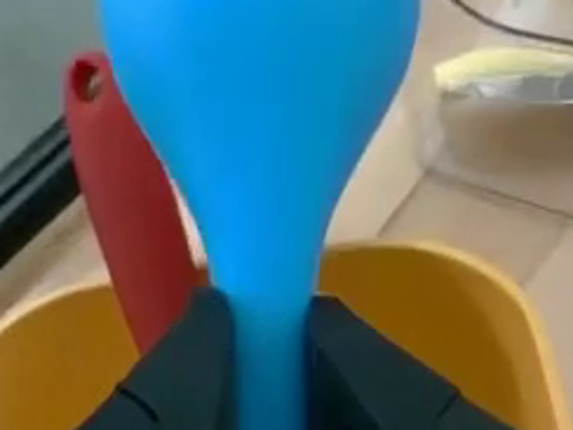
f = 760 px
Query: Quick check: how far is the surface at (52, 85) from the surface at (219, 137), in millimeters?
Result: 2019 millimeters
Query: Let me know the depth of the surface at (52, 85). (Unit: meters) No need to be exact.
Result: 1.99 meters
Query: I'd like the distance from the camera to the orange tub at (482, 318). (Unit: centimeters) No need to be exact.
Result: 19 centimeters
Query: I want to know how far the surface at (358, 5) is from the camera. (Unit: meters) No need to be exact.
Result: 0.10 meters
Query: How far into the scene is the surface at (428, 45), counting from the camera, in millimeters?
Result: 352 millimeters
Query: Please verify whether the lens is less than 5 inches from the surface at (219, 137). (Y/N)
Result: Y
